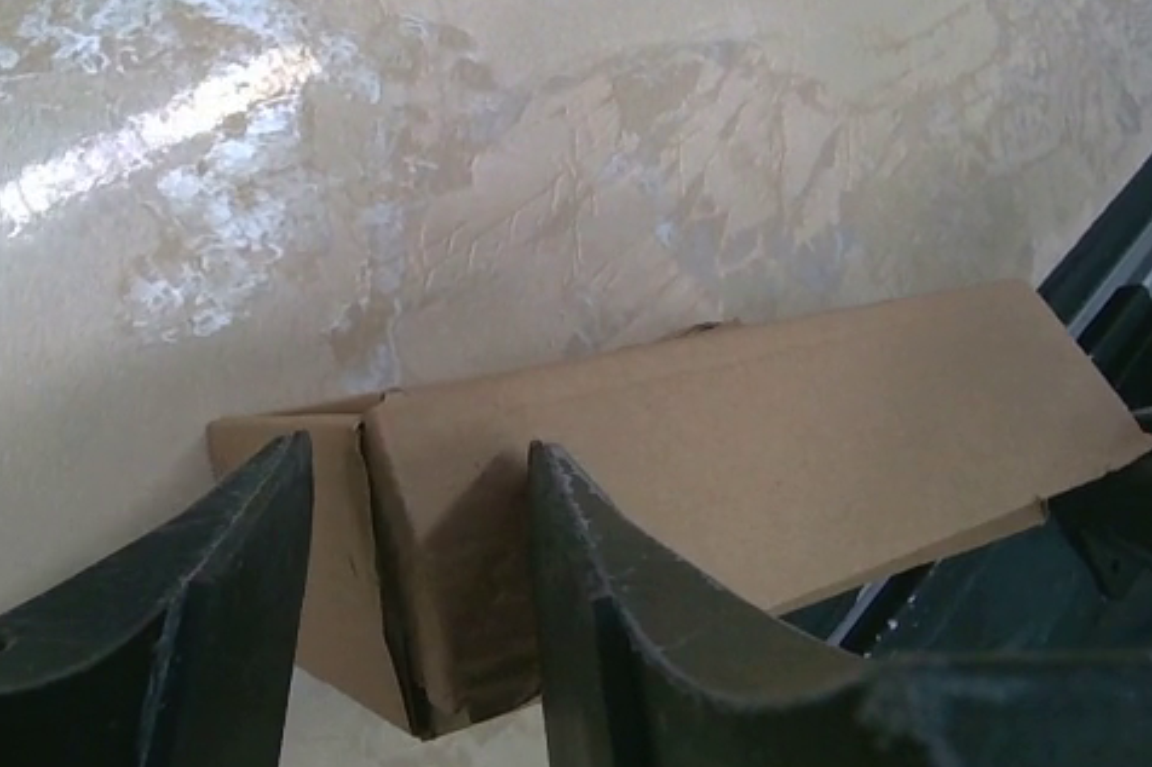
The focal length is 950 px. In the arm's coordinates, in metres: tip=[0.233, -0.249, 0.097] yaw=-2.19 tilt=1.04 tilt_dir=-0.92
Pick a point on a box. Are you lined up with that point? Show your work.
Box: at (768, 419)
Where the gripper would land, going straight down: (416, 461)
Offset right in the picture ≈ 0.071 m
Offset up in the picture ≈ 0.007 m
Picture right, in the arm's axes = (cos(yaw), sin(yaw)) = (cos(-2.19), sin(-2.19)) = (-0.580, -0.814)
Picture up, in the arm's axes = (-sin(yaw), cos(yaw)) = (0.814, -0.580)
Move = offset right × picture right + offset up × picture up = 0.071 × (-0.580, -0.814) + 0.007 × (0.814, -0.580) = (-0.035, -0.062) m
Target = tip + move = (0.233, -0.249) + (-0.035, -0.062) = (0.198, -0.311) m
Distance to move = √((-0.035)² + (-0.062)²) = 0.071 m
Lined up (within 0.02 m)? 0.071 ≥ 0.02, so no
